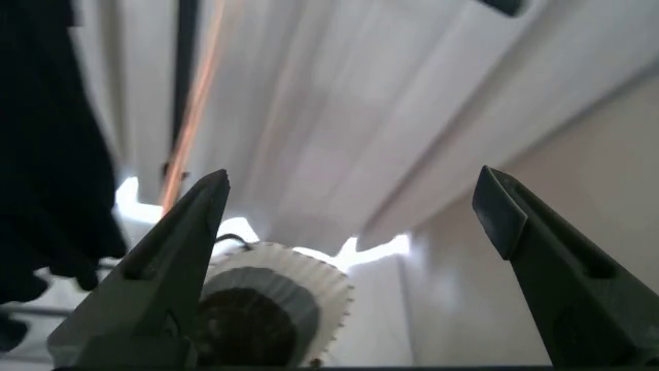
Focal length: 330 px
[request] How far away does the surface at (206, 123) sit from the point where this was shot?
[reply] 858 mm
[request] From the camera, how far is the surface at (245, 166)?
[reply] 1015 mm
[request] Depth reading at the surface at (592, 24)?
[reply] 681 mm
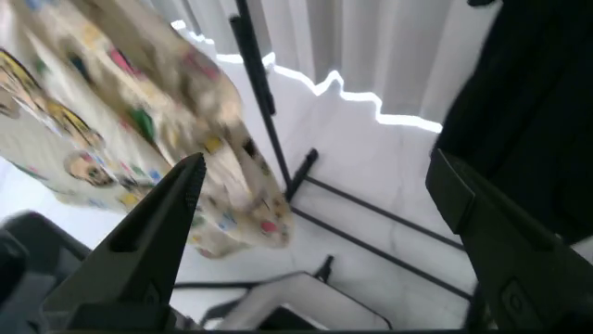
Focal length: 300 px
[request] How far away does the surface at (576, 129) sit from the point where this was shot?
[reply] 349 mm
[request] From the camera, how far is the surface at (315, 168)?
[reply] 1210 mm
[request] Depth reading at the surface at (300, 83)?
[reply] 1401 mm
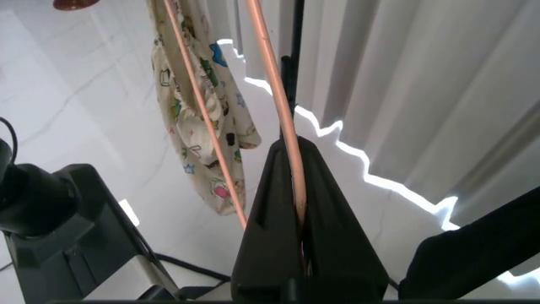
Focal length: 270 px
[request] How far away does the surface at (60, 120) sit from the point where this was shot?
[reply] 1502 mm
[request] From the camera, how far is the surface at (339, 89)?
[reply] 1220 mm
[request] Depth reading at the surface at (522, 272)?
[reply] 942 mm
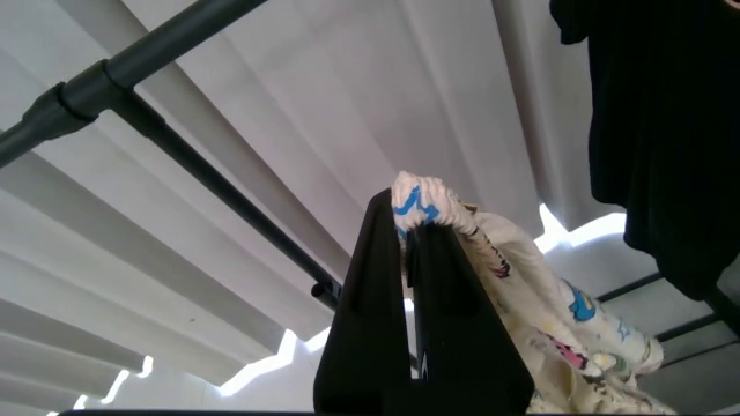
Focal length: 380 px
[request] How far away does the surface at (708, 148) sit from the point where this was shot?
[reply] 455 mm
[request] From the camera, how far is the surface at (288, 392)?
[reply] 1275 mm
[request] Depth reading at the surface at (429, 36)?
[reply] 737 mm
